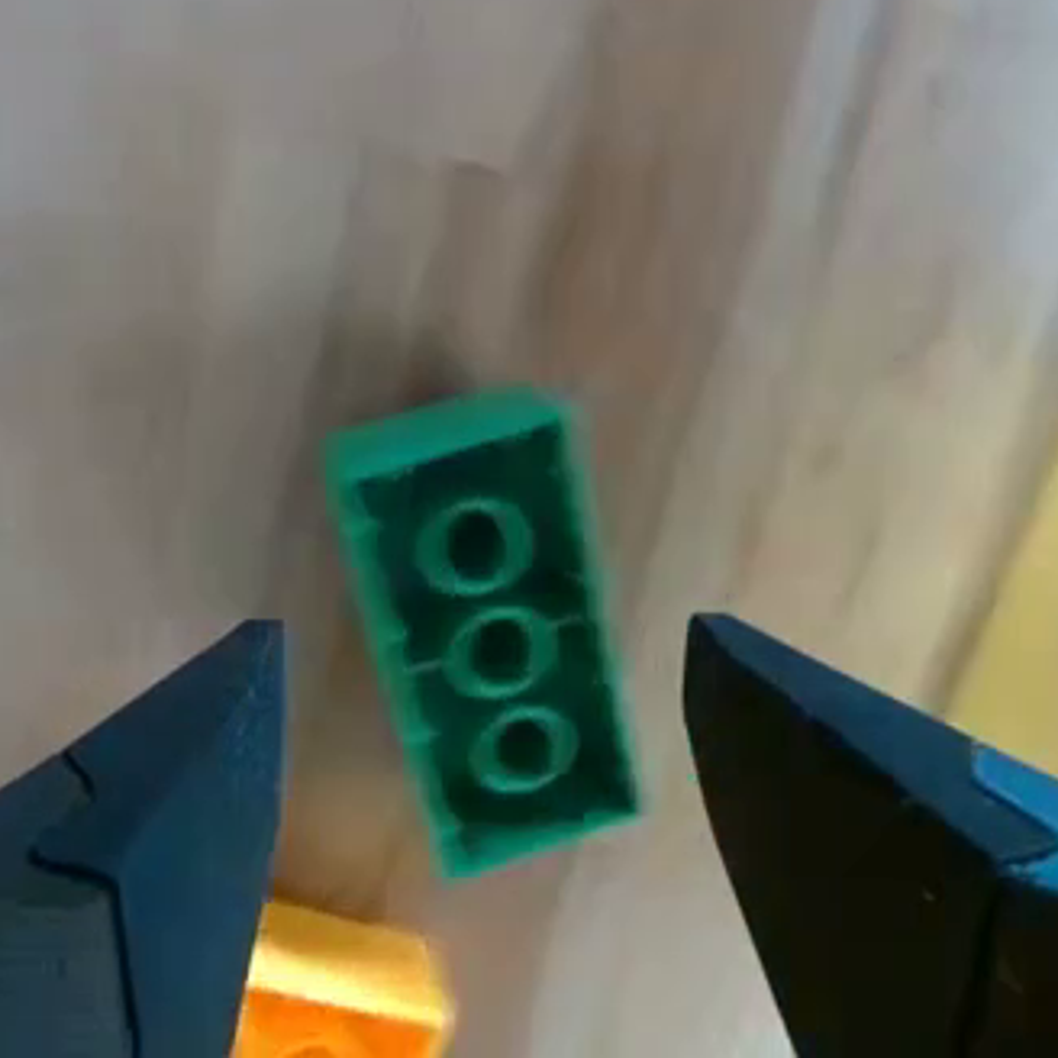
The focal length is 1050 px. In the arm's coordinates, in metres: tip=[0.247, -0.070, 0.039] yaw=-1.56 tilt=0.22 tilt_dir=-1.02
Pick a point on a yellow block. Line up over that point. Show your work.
Yellow block: at (353, 982)
Spot straight below the gripper: (433, 564)
Gap right in the image ~ -0.011 m
Gap up in the image ~ -0.068 m
Image right, in the arm's axes = (cos(yaw), sin(yaw)) = (cos(-1.56), sin(-1.56)) = (0.011, -1.000)
Image up, in the arm's axes = (-sin(yaw), cos(yaw)) = (1.000, 0.011)
Move = gap right * image right + gap up * image up = -0.011 * (0.011, -1.000) + (-0.068) * (1.000, 0.011) = (-0.068, 0.010) m
Goal = tip + move = (0.247, -0.070) + (-0.068, 0.010) = (0.179, -0.060) m
Distance to move = sqrt((-0.068)**2 + 0.010**2) = 0.069 m
Lined up before the move (within 0.02 m)? 0.069 >= 0.02, so no
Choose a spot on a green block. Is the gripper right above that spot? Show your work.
Green block: at (488, 688)
Spot straight below the gripper: (433, 564)
Gap right in the image ~ 0.007 m
Gap up in the image ~ -0.018 m
Image right, in the arm's axes = (cos(yaw), sin(yaw)) = (cos(-1.56), sin(-1.56)) = (0.011, -1.000)
Image up, in the arm's axes = (-sin(yaw), cos(yaw)) = (1.000, 0.011)
Move = gap right * image right + gap up * image up = 0.007 * (0.011, -1.000) + (-0.018) * (1.000, 0.011) = (-0.018, -0.007) m
Goal = tip + move = (0.247, -0.070) + (-0.018, -0.007) = (0.229, -0.077) m
Distance to move = sqrt((-0.018)**2 + (-0.007)**2) = 0.019 m
Lined up (within 0.02 m)? 0.019 < 0.02, so yes
